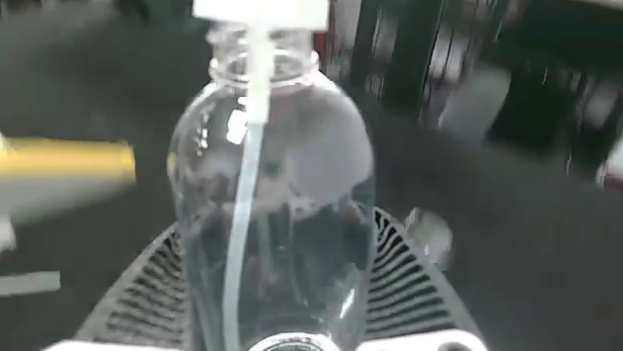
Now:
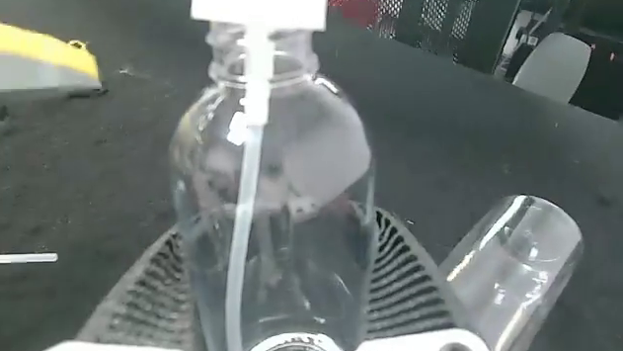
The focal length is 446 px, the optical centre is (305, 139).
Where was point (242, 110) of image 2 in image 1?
moved
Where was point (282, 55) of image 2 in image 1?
moved
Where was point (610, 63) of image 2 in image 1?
[543, 86]
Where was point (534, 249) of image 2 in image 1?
hidden
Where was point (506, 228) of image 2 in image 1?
hidden
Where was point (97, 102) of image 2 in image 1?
hidden
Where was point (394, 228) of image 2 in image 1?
on the gripper
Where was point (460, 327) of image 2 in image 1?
on the gripper
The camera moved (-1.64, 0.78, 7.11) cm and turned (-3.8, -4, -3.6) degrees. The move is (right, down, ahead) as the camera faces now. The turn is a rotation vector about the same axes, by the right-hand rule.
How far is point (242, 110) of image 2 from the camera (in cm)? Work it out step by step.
Same point in image 1: it moved, so can't triangulate
Depth by eye ~ 11.3 cm
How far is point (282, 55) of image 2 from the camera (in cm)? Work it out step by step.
Same point in image 1: it moved, so can't triangulate
Depth by eye ~ 10.9 cm
